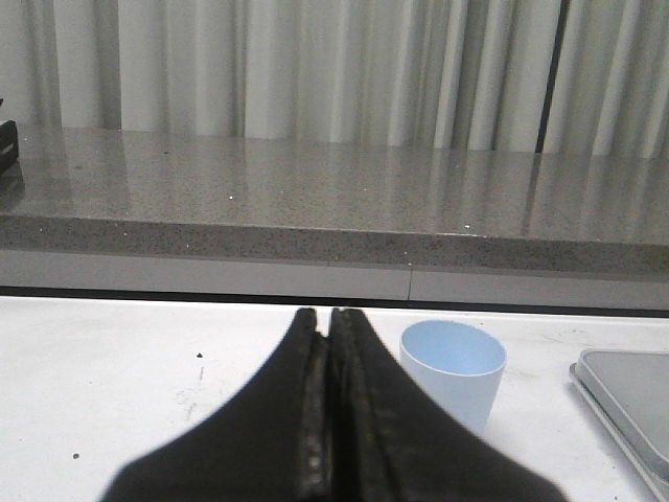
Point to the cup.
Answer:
(453, 371)

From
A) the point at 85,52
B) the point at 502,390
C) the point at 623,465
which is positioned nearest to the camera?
the point at 623,465

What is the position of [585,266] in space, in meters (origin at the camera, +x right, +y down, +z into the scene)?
(0.290, 0.044, 0.597)

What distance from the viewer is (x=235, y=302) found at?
23.72 inches

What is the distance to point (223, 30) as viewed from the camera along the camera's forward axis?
1004 millimetres

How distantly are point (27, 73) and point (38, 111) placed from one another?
75 millimetres

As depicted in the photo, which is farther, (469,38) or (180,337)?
(469,38)

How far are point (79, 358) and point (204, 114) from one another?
66.2cm

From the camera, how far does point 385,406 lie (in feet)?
0.254

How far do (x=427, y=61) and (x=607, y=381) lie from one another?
2.446 feet

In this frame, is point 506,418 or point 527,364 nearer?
point 506,418

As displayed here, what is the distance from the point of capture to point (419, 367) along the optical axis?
1.161ft

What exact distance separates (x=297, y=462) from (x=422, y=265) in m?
0.545

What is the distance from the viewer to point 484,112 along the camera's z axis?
105.1 cm

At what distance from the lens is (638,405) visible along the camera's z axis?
0.392m

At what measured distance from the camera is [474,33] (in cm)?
101.4

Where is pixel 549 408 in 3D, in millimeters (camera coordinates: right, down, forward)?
(184, 156, 445)

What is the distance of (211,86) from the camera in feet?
3.363
